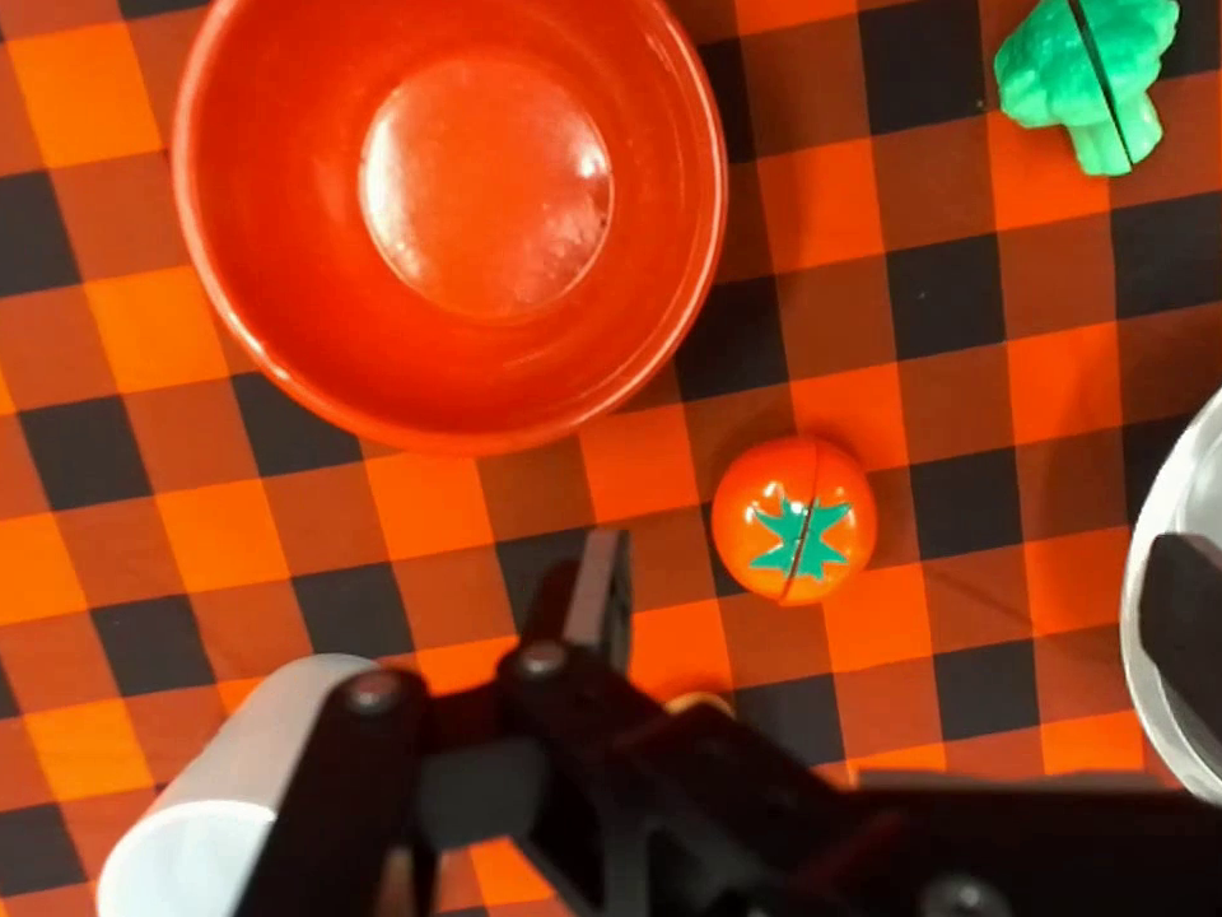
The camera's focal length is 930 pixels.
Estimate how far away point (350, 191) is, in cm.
32.5
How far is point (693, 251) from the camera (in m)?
0.29
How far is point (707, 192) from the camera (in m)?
0.28
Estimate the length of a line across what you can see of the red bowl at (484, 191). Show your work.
True span ≈ 16.4 cm
Opposite edges: (183, 226), (722, 226)
Span in pixels = 722 - 183 = 539 px
